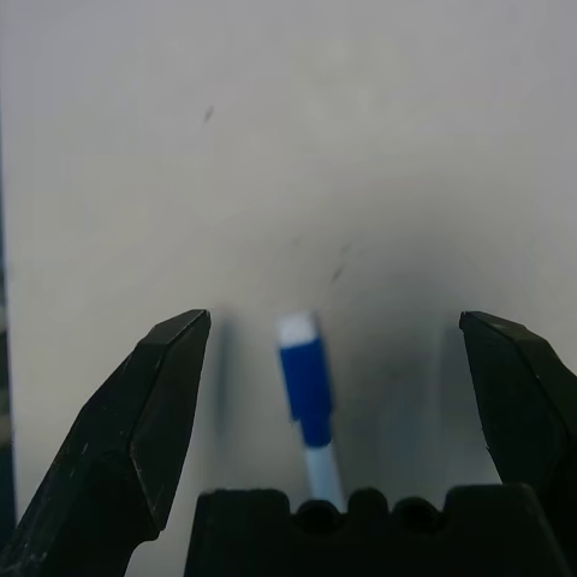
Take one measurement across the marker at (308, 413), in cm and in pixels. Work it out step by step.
Physical size ≈ 1.2 cm
Endpoints: (293, 417), (331, 409)
Size in the image = √((331 − 293)² + (417 − 409)²) = 39 px
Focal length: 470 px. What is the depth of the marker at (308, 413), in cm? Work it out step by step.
Distance from the camera = focal length × physical size / size in the image = 470 × 1.2 / 39 = 14.5 cm
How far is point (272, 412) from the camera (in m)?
0.146
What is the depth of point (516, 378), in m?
0.095
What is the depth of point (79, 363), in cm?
13.9
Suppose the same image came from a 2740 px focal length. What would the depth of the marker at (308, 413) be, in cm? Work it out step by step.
Distance from the camera = focal length × physical size / size in the image = 2740 × 1.2 / 39 = 84.3 cm
